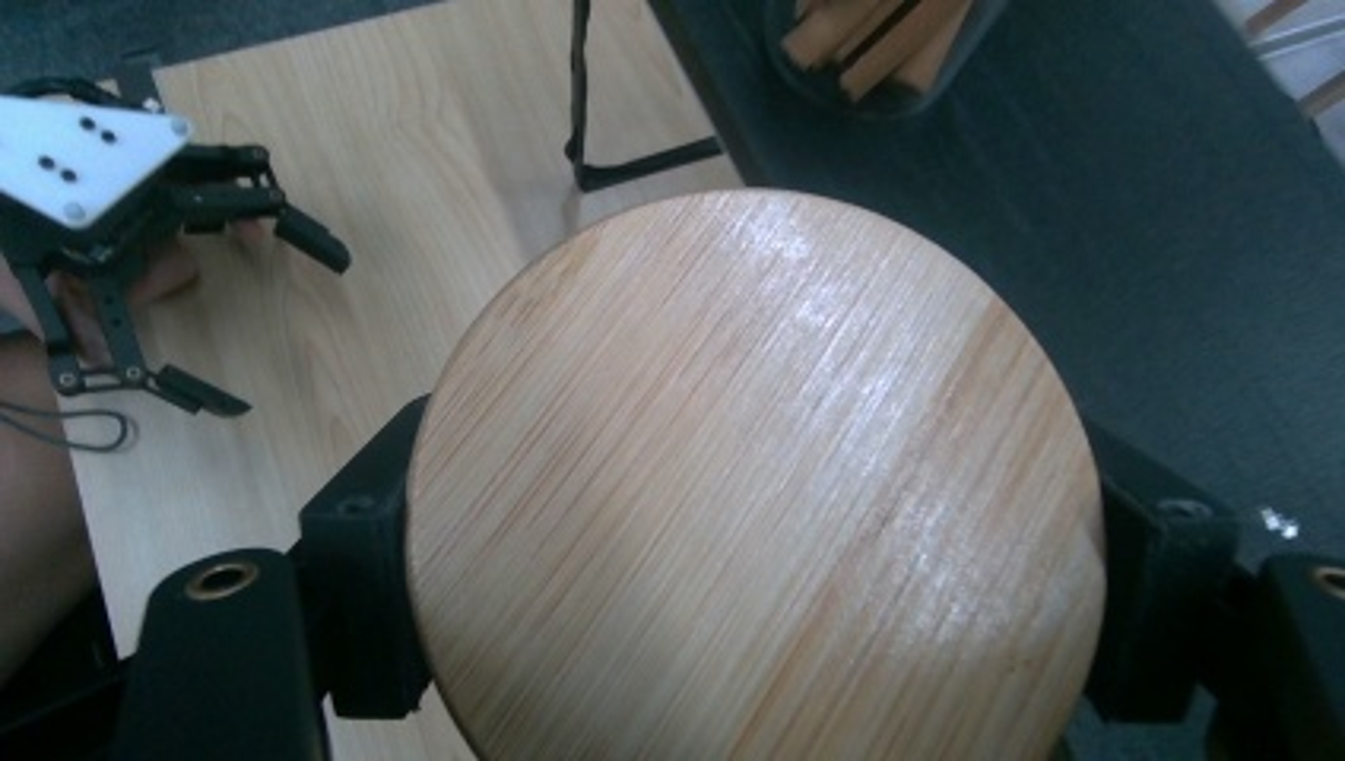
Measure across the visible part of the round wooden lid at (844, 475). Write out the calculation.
Physical size ~ 7.3 cm
Endpoints: (410, 475), (1095, 475)
Size in the image = 1095 - 410 = 685 px
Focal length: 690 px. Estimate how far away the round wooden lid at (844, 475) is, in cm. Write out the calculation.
Depth = focal length * physical size / size in the image = 690 * 7.3 / 685 = 7.4 cm
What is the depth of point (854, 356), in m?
0.076
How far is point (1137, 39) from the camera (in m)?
0.245
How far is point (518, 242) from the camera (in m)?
0.434
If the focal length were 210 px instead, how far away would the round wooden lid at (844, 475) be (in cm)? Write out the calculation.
Depth = focal length * physical size / size in the image = 210 * 7.3 / 685 = 2.2 cm
